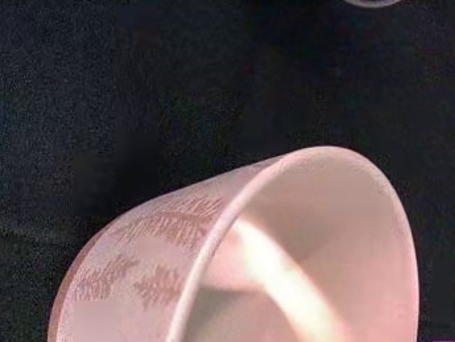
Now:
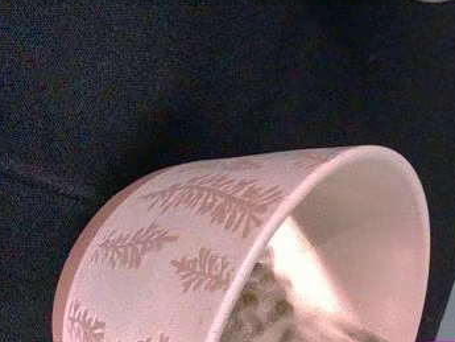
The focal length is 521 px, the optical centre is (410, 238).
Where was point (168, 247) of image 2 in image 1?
[131, 272]
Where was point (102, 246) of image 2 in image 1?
[79, 284]
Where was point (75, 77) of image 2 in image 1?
[33, 130]
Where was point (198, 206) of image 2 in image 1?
[156, 230]
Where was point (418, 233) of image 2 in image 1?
[397, 229]
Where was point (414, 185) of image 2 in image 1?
[379, 182]
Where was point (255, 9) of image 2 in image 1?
[205, 43]
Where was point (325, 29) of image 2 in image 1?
[283, 52]
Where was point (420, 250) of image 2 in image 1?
[402, 246]
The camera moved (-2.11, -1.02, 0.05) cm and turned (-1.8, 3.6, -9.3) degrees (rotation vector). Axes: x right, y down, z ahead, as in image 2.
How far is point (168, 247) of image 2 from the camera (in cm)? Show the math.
In image 1: (131, 272)
Lens distortion: small
Corrected for the turn = (131, 272) rotated by (1.8, -3.6, 9.3) degrees = (87, 207)
Parallax in x = 87 − 168 = -81 px
Pixels from centre = 87 − 410 = -323 px
Depth = (focal length × move right − pixels from centre × move ahead) ÷ parallax = (521 × (-2.11) − (-323) × 0.05) ÷ (-81) = (-1099.31 − (-16.15)) ÷ (-81) = -1083.16 ÷ (-81) = 13.4 cm
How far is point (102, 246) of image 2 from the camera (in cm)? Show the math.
In image 1: (79, 284)
Lens distortion: small
Corrected for the turn = (79, 284) rotated by (1.8, -3.6, 9.3) degrees = (30, 210)
Parallax in x = 30 − 102 = -72 px
Pixels from centre = 30 − 410 = -380 px
Depth = (focal length × move right − pixels from centre × move ahead) ÷ parallax = (521 × (-2.11) − (-380) × 0.05) ÷ (-72) = (-1099.31 − (-19)) ÷ (-72) = -1080.31 ÷ (-72) = 15.0 cm
